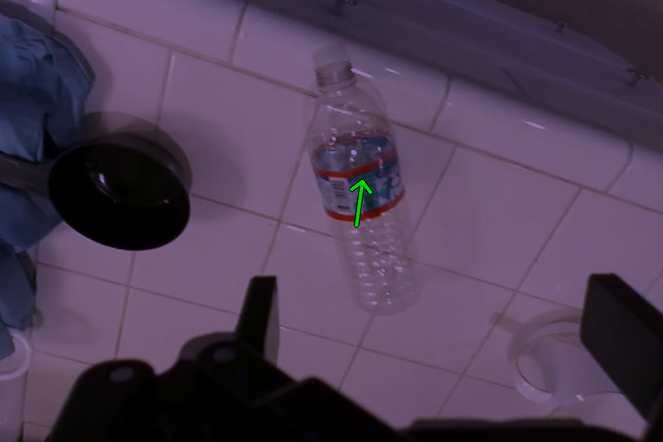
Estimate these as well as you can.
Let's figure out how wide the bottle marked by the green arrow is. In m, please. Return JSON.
{"value_m": 0.061}

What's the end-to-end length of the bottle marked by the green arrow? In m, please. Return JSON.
{"value_m": 0.227}

